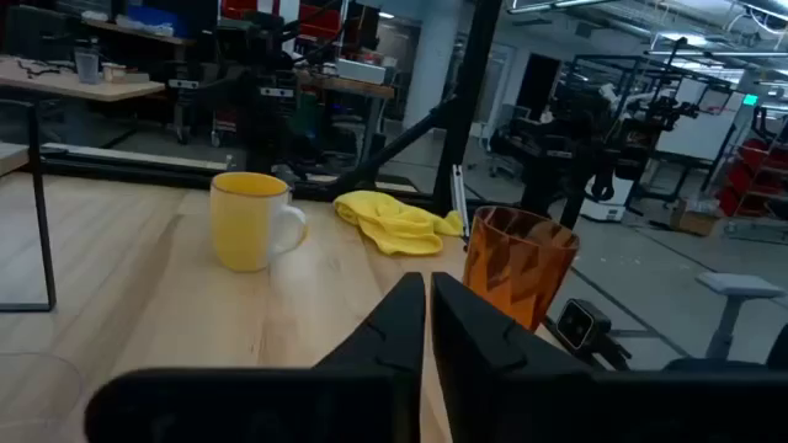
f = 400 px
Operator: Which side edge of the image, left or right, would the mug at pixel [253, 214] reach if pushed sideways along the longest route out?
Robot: right
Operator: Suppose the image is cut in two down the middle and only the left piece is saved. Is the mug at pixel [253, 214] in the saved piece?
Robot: yes
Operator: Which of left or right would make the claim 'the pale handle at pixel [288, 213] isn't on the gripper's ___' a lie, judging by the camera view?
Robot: left
